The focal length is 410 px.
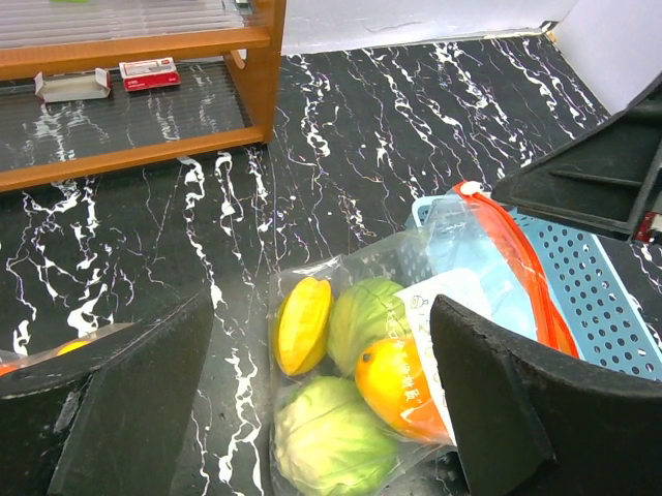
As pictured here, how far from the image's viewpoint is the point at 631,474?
5.5 cm

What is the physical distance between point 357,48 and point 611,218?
1.802 feet

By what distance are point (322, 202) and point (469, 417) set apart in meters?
0.41

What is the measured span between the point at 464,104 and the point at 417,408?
0.53 m

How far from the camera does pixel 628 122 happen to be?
212 mm

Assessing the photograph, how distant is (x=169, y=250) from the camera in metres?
0.44

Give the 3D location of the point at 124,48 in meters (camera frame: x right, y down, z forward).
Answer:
(-0.173, -0.176, 0.348)

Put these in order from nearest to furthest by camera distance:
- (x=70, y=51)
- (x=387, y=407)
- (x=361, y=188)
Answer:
(x=387, y=407) → (x=70, y=51) → (x=361, y=188)

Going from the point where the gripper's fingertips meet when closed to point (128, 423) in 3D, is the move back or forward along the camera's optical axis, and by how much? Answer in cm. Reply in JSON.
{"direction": "back", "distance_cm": 6.1}

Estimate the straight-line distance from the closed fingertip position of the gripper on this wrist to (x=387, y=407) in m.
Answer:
0.16

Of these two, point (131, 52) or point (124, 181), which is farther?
point (124, 181)

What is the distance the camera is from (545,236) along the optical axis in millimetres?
482

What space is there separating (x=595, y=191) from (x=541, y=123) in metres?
0.51

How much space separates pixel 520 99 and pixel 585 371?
2.331 ft

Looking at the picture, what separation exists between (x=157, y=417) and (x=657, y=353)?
46.0 cm

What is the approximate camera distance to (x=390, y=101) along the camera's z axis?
611 mm

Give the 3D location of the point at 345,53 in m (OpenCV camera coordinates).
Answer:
(0.036, -0.317, 0.645)

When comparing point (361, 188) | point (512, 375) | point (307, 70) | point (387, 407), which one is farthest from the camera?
point (307, 70)

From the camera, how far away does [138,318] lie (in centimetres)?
39.8

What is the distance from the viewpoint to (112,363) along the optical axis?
3.29 inches

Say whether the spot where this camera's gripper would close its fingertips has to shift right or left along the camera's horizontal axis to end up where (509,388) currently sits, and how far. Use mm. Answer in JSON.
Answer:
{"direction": "right", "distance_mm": 41}

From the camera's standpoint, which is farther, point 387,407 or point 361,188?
point 361,188

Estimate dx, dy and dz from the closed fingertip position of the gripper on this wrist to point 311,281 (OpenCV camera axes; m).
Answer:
(-0.009, 0.010, 0.238)

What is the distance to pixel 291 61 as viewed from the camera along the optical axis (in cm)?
61.3

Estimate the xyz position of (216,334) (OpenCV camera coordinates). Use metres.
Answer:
(-0.107, 0.083, 0.405)

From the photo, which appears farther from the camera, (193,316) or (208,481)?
(208,481)

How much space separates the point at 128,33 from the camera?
36.3 cm
